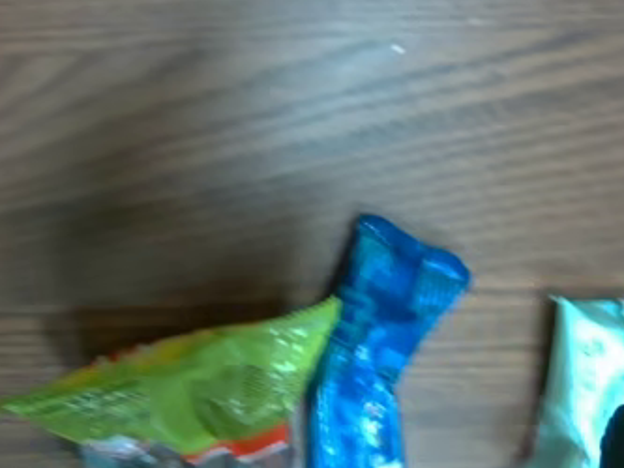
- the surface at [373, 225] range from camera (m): 0.294
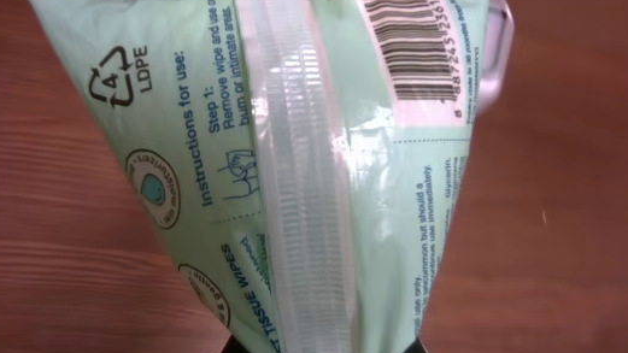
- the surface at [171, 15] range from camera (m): 0.071
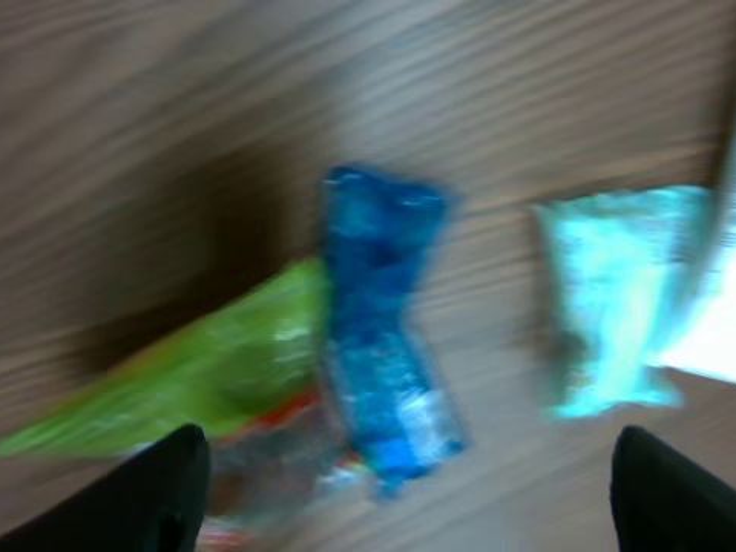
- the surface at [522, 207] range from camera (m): 0.261
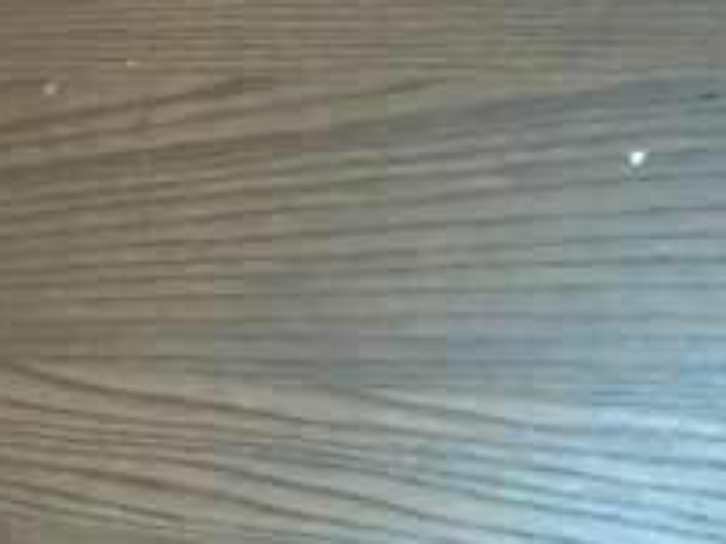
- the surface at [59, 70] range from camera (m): 0.493
